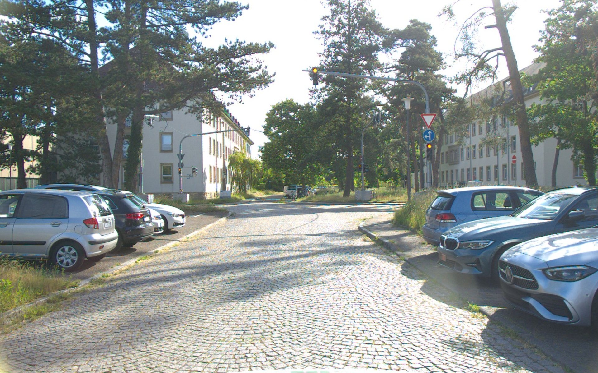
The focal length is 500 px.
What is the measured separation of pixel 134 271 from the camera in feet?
33.6

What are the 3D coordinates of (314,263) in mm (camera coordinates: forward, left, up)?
(10190, -215, -1550)

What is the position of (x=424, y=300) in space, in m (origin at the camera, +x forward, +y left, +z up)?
(7.29, -1.76, -1.62)

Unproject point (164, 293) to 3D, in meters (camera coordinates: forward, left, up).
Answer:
(7.58, 2.10, -1.58)

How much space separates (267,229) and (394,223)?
494 cm

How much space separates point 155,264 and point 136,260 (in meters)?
0.98

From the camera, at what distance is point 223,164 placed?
74.6 m

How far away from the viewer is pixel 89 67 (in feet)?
93.0

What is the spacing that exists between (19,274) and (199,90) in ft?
76.6

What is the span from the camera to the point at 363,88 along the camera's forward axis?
160 feet

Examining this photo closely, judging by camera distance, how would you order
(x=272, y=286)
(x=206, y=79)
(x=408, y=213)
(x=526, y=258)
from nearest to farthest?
(x=526, y=258) < (x=272, y=286) < (x=408, y=213) < (x=206, y=79)

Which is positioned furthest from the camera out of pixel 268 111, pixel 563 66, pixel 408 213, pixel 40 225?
pixel 268 111

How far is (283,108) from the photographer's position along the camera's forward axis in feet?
225

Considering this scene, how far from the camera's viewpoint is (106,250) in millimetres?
10176

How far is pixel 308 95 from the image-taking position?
179 ft

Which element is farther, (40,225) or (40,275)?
(40,225)

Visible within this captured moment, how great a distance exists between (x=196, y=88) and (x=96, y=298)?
21817 millimetres

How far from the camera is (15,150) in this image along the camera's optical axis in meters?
52.5

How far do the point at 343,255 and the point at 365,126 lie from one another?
1438 inches

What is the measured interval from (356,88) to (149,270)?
1605 inches

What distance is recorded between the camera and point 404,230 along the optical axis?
16.8 meters

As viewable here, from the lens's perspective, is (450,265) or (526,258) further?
(450,265)

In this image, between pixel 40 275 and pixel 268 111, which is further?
pixel 268 111
